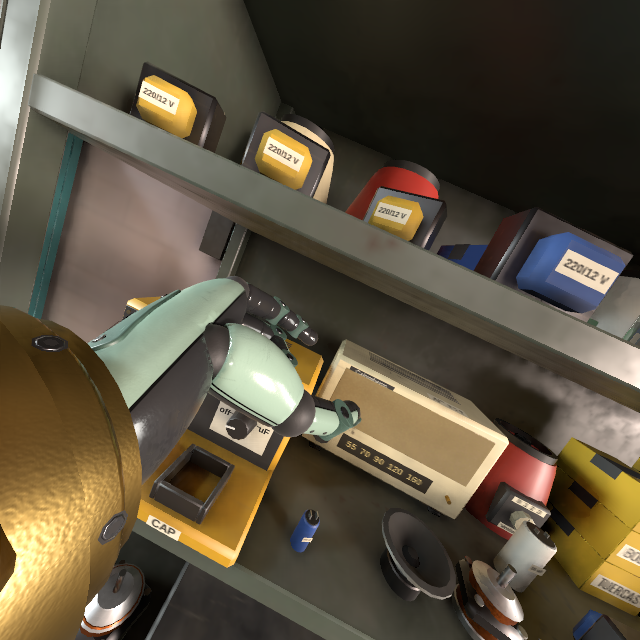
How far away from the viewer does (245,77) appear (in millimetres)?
387

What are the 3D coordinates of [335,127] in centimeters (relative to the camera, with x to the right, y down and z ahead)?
(3.2, -39.7, 49.8)

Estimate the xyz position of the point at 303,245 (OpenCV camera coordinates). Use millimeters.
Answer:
(-17, -78, 252)

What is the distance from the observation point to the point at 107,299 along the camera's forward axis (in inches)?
26.10

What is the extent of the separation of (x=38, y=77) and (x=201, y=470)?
13.56 inches

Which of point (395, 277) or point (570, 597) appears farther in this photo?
point (570, 597)

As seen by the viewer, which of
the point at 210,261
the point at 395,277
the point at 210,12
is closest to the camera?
the point at 395,277

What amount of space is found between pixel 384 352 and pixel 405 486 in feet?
0.895

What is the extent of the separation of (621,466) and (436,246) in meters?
0.486

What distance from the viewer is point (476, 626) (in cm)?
23.7

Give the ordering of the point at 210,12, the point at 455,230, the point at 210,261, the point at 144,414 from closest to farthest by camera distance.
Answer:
the point at 144,414
the point at 210,12
the point at 455,230
the point at 210,261

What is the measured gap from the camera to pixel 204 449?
251mm

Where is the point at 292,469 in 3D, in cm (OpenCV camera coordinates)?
(-3.8, 20.5, 33.2)

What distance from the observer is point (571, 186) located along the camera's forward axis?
0.370 meters

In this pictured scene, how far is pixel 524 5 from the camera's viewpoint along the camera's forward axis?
207 mm

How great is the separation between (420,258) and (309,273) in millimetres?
430

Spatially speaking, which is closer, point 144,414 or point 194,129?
point 144,414

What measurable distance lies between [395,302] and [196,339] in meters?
0.532

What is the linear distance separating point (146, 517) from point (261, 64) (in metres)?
0.629

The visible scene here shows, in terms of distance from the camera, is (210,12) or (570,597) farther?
(570,597)

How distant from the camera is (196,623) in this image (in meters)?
0.313

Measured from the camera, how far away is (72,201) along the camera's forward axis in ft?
2.084

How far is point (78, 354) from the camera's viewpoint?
0.140ft
